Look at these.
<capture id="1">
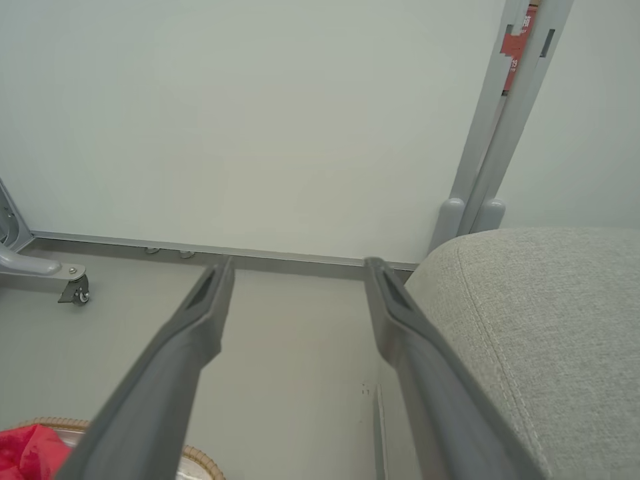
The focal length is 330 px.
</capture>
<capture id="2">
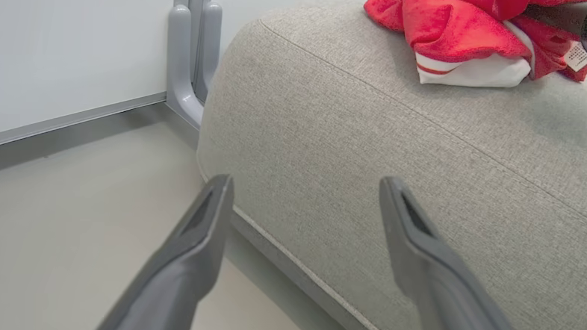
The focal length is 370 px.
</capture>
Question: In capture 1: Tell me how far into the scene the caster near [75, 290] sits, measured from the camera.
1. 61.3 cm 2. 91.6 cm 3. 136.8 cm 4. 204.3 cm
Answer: 1.

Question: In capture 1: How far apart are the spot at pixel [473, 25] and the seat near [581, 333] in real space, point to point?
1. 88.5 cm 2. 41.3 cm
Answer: 2.

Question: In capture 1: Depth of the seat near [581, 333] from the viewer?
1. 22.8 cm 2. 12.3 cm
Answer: 1.

